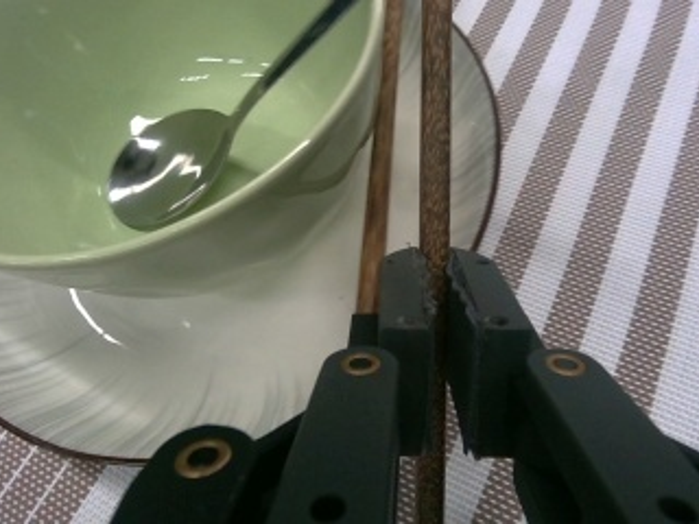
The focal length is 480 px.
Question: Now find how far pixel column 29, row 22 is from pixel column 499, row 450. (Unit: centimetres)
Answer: 17.0

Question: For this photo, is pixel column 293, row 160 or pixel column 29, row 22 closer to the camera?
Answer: pixel column 293, row 160

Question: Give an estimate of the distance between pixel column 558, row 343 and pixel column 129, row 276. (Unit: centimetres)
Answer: 11.4

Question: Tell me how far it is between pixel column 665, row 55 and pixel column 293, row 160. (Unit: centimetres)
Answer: 16.9

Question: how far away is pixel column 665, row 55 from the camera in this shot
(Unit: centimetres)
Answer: 17.3

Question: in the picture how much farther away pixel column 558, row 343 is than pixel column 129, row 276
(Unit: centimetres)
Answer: 3.8

